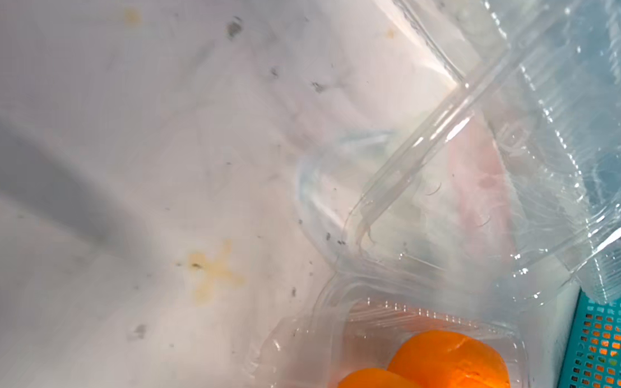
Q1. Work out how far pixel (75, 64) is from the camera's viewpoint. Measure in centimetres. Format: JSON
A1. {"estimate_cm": 12.3}

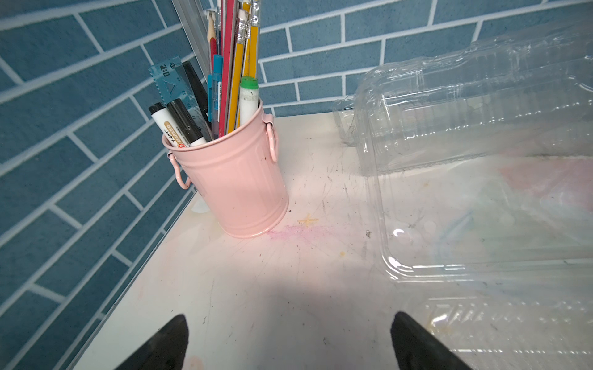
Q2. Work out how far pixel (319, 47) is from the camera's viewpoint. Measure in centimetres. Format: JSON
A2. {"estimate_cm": 33.5}

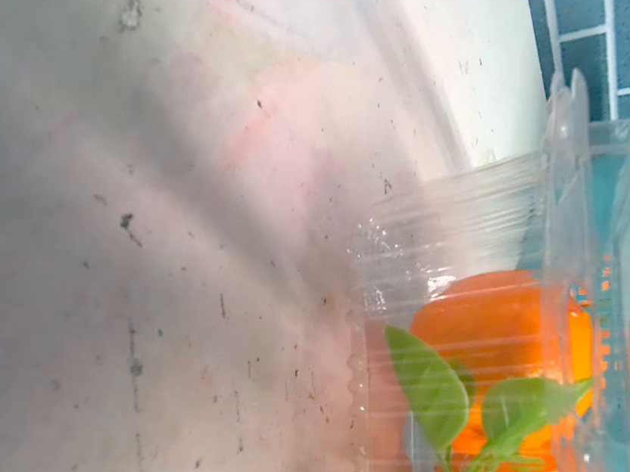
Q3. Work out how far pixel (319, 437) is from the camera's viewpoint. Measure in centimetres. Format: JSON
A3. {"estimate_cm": 14.6}

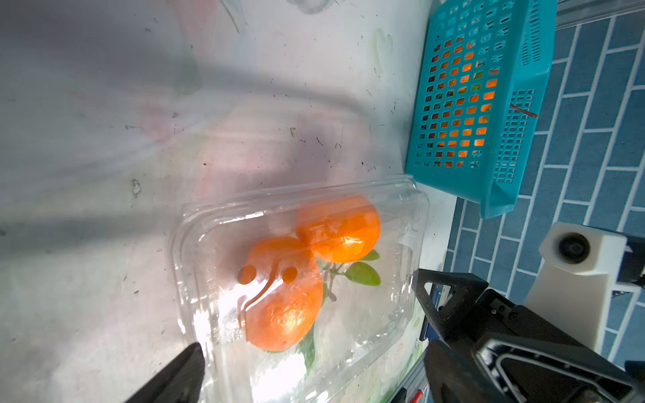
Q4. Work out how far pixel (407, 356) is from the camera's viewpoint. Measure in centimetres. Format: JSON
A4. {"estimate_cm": 52.1}

